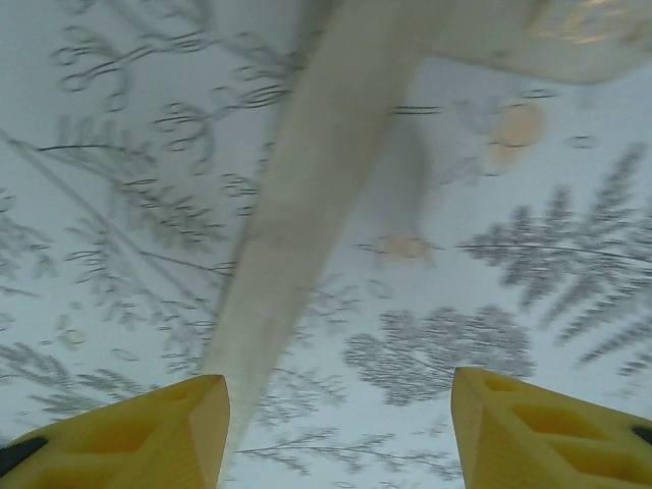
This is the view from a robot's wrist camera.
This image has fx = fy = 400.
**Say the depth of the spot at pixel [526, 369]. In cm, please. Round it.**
16 centimetres

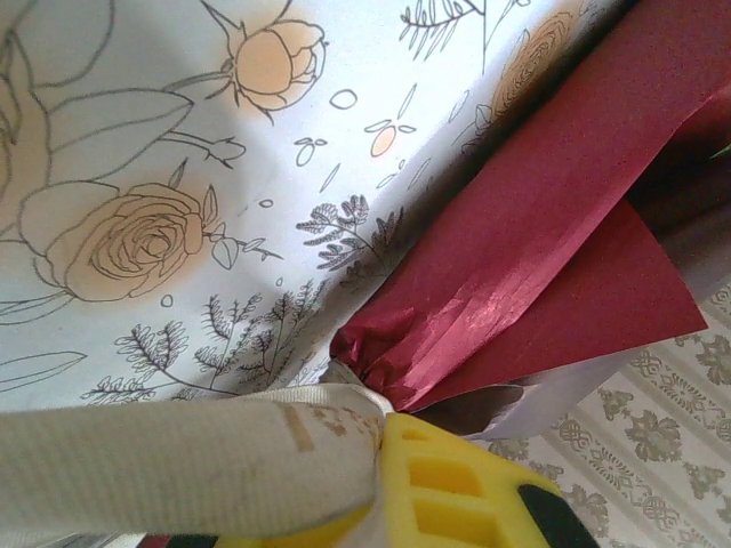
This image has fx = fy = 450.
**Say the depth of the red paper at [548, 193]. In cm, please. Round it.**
14 centimetres

